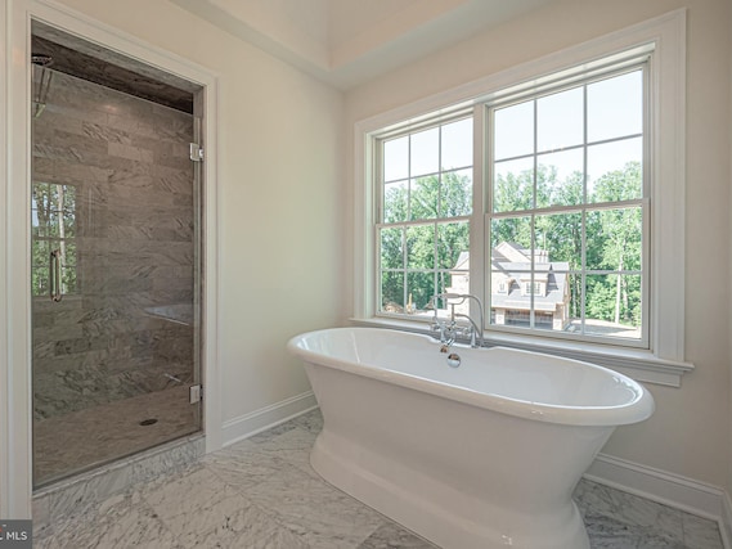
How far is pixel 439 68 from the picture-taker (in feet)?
8.23

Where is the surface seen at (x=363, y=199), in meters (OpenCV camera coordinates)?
(-0.03, -0.62, 2.98)

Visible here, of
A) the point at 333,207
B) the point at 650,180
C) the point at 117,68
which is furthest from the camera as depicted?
the point at 333,207

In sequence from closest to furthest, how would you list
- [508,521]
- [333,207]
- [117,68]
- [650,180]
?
[508,521], [650,180], [117,68], [333,207]

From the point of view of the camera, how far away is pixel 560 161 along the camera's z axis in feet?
7.13

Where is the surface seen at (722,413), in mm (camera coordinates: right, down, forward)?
(1571, 614, 1646)

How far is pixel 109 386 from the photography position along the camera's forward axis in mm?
2607

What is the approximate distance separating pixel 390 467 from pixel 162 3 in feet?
8.95

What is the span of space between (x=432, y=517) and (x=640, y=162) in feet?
6.64

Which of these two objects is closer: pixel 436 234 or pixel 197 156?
pixel 197 156

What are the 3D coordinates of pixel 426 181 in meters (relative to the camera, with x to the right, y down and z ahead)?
(0.46, -0.71, 2.79)

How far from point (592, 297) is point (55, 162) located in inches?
129

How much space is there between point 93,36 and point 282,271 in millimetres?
1619

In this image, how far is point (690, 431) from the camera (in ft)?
5.61

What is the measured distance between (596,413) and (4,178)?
2415 mm

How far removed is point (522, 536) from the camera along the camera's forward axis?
1.37 meters

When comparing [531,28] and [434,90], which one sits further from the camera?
[434,90]

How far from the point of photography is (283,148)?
260cm

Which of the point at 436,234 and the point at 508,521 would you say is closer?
the point at 508,521

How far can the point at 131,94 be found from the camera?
262cm

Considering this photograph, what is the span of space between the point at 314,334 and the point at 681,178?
206 centimetres

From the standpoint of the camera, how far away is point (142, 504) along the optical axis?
169 cm

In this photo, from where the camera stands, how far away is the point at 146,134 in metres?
2.75
